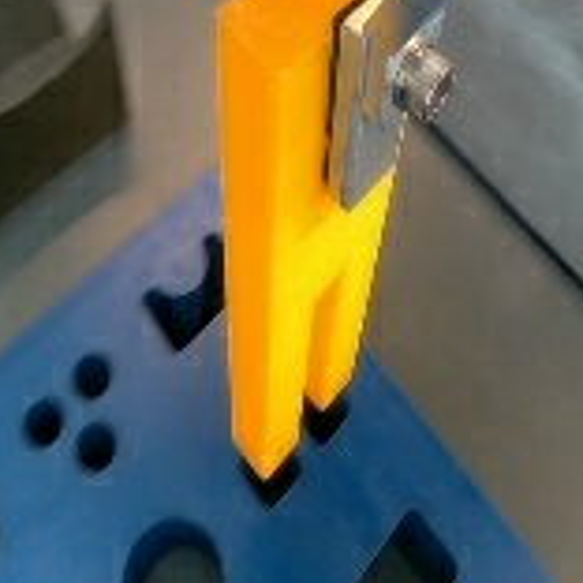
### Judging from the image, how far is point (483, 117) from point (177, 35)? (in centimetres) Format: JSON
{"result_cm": 23.0}

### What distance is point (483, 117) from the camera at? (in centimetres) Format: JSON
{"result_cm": 40.0}

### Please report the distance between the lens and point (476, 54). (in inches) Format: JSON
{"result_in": 15.8}

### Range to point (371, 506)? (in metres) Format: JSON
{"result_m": 0.268}

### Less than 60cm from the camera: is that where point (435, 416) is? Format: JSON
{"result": true}

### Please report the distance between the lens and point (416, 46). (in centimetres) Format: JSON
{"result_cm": 10.8}

